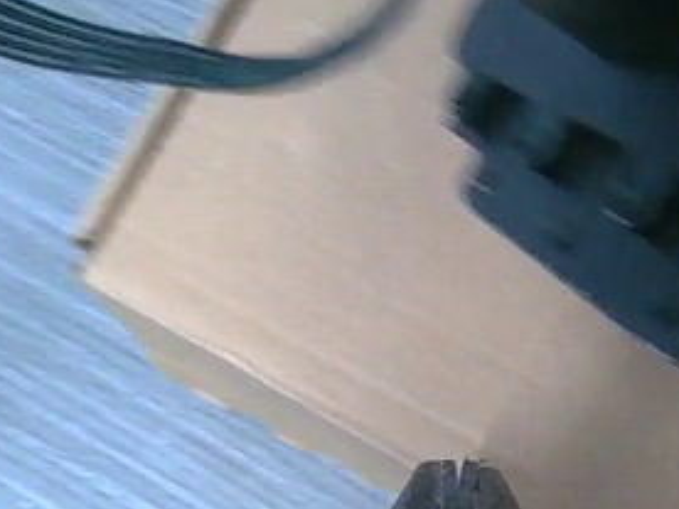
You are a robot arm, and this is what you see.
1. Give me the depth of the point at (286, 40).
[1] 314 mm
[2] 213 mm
[2]
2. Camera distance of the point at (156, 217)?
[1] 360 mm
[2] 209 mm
[2]
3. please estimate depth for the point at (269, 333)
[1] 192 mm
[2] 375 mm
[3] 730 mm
[1]
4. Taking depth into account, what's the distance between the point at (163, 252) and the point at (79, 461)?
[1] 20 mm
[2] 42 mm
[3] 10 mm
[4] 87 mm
[4]
